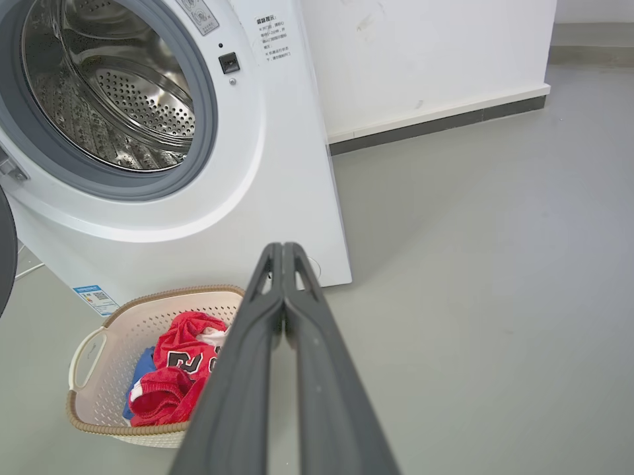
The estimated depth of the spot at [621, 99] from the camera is 102.9 centimeters.
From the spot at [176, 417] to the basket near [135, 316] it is 23.1 centimeters.
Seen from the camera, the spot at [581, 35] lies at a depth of 130.6 centimeters.
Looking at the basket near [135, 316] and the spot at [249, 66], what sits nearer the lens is the spot at [249, 66].
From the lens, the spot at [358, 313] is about 67.3 centimeters away.
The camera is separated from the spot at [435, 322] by 63.0 centimeters.
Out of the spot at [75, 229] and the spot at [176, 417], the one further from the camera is the spot at [75, 229].
